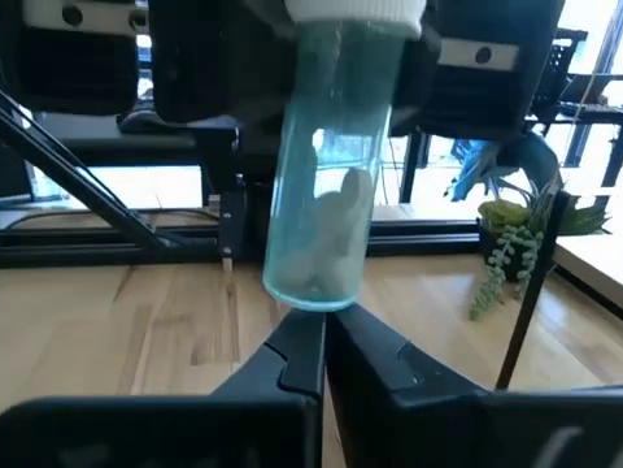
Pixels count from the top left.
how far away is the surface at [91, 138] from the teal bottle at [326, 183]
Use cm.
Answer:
~83 centimeters
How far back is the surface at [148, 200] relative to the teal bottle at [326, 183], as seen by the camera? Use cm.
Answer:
Looks like 60 centimeters.
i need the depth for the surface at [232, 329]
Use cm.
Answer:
Estimated at 40 centimeters.
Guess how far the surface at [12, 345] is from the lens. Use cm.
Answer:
That's 36 centimeters.
